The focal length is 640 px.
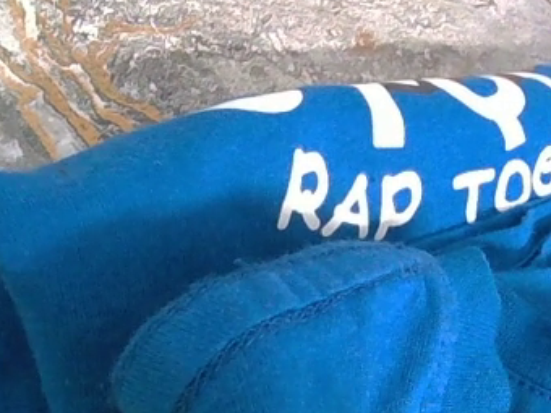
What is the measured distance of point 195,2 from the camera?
0.145m

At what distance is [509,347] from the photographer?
126 millimetres

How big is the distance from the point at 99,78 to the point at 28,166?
2.3 cm

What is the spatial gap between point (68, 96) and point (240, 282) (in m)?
0.060

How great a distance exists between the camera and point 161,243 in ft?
0.326

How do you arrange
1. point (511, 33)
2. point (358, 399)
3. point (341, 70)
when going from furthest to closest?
point (511, 33)
point (341, 70)
point (358, 399)

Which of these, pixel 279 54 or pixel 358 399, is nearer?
pixel 358 399

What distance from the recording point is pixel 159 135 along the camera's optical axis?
107mm

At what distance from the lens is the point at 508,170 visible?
0.494 feet

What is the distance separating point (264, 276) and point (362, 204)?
0.045m

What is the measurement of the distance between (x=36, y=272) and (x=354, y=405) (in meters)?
0.048

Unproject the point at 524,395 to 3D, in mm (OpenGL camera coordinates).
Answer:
(50, -38, -122)

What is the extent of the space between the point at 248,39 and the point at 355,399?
94mm

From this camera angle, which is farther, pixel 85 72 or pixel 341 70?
pixel 341 70

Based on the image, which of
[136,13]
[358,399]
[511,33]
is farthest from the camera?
[511,33]

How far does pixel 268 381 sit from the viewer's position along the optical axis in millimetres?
75

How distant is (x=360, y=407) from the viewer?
0.085 metres

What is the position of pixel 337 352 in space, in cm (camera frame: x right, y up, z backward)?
(0.8, -2.0, -8.4)

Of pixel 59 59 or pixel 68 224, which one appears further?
pixel 59 59

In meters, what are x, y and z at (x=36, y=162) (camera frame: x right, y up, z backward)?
(-0.043, 0.008, -0.117)

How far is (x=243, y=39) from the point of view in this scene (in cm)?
15.0

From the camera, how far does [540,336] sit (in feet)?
0.421

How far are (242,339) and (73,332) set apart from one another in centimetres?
3.0
